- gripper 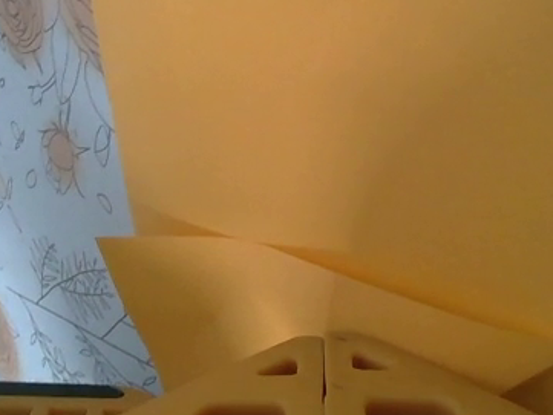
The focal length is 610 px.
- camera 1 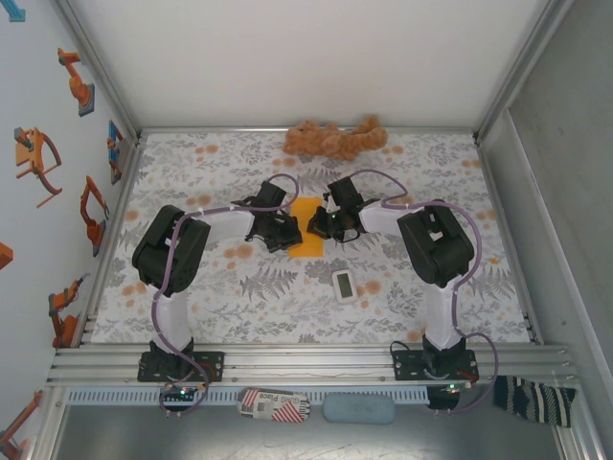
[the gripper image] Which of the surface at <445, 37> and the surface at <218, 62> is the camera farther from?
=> surface at <218, 62>
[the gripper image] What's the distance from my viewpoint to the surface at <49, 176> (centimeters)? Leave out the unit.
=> 16.3
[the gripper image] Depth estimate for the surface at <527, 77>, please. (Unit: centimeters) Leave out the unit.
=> 6.4
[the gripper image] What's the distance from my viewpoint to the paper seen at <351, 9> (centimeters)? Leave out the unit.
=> 7.8
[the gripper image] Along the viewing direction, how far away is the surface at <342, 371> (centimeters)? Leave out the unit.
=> 8.0
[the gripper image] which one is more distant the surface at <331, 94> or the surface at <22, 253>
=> surface at <22, 253>
